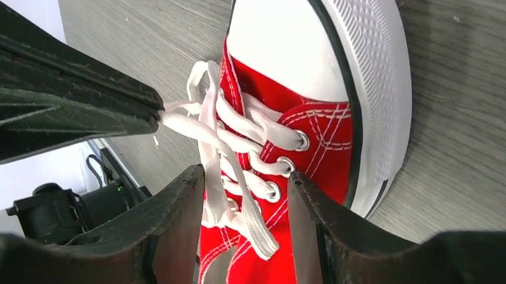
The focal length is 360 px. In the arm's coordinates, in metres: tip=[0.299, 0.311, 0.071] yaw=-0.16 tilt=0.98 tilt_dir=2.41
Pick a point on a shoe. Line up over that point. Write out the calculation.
Shoe: at (301, 108)
Going straight down, the gripper lands at: (263, 164)
Gap right in the image ≈ 0.018 m
Gap up in the image ≈ 0.031 m
Image right, in the arm's axes = (cos(yaw), sin(yaw)) = (cos(-0.16), sin(-0.16)) = (0.987, -0.159)
Image up, in the arm's axes = (-sin(yaw), cos(yaw)) = (0.159, 0.987)
Move = gap right × image right + gap up × image up = 0.018 × (0.987, -0.159) + 0.031 × (0.159, 0.987) = (0.023, 0.028) m
New position = tip + move = (0.299, 0.311) + (0.023, 0.028) = (0.322, 0.339) m
Distance to move = √(0.023² + 0.028²) = 0.036 m
Already lined up (within 0.02 m)? 0.036 ≥ 0.02, so no
